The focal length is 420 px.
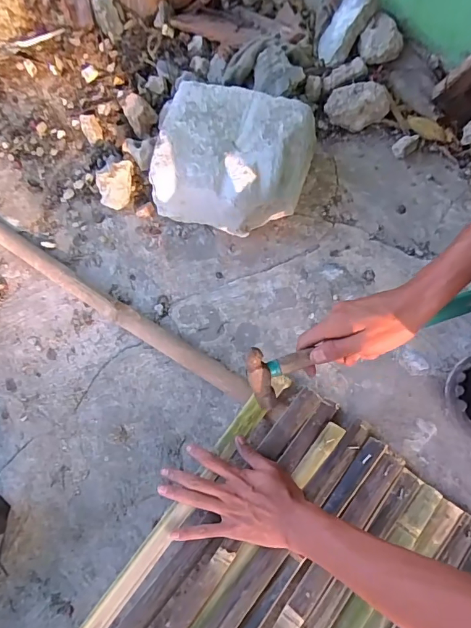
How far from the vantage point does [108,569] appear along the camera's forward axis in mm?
517

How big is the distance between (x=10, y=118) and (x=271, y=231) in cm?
57.8

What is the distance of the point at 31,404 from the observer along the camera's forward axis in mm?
649

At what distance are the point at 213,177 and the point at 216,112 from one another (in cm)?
11.4

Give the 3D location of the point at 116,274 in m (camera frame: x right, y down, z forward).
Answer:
(-0.203, -0.055, 0.748)

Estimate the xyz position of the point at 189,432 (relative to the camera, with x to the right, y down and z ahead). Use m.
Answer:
(-0.068, 0.179, 0.592)

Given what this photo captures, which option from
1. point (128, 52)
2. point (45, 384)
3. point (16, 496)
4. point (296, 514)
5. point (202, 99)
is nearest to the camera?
point (296, 514)

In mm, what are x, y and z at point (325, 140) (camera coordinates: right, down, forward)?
(160, -289, 807)

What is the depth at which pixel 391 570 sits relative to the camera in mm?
320

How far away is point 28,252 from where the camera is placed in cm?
75.4

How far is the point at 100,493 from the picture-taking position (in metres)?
0.56

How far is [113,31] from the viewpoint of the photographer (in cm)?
92.1

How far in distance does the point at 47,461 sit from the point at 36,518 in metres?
0.08

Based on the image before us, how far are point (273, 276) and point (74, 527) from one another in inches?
18.92

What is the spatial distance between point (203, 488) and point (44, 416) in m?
0.29

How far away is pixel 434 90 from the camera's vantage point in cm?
78.8

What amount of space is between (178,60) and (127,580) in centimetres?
89.4

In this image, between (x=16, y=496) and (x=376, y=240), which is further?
(x=376, y=240)

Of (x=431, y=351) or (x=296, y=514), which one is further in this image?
(x=431, y=351)

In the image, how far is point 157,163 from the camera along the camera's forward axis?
2.306ft

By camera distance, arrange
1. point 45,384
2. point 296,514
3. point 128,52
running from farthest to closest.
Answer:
point 128,52
point 45,384
point 296,514

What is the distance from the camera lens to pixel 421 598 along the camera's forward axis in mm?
288
